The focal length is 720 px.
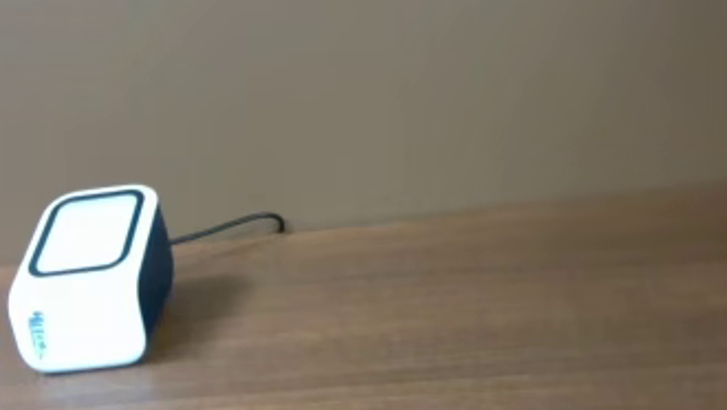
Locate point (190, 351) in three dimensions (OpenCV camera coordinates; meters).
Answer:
(-0.117, 0.100, 0.485)

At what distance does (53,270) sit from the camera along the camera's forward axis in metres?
0.482

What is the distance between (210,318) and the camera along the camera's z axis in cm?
52.2

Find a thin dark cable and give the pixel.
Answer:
(250, 219)

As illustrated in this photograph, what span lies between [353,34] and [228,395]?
0.966 feet

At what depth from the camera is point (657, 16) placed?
547mm

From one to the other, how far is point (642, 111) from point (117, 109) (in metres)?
0.434

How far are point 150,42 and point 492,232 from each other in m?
0.315

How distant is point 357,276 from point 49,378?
0.227m

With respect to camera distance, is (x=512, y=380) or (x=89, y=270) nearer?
(x=512, y=380)

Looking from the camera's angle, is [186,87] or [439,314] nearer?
[439,314]

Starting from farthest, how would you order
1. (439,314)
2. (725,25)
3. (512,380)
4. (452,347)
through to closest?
(725,25), (439,314), (452,347), (512,380)

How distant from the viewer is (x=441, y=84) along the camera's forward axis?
22.89 inches

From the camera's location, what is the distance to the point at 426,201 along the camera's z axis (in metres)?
0.625

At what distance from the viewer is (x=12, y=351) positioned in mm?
523

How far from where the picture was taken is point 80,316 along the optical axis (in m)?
0.466

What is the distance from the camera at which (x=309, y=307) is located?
1.696ft

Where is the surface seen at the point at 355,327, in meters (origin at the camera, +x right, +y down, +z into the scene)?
(-0.005, 0.083, 0.482)
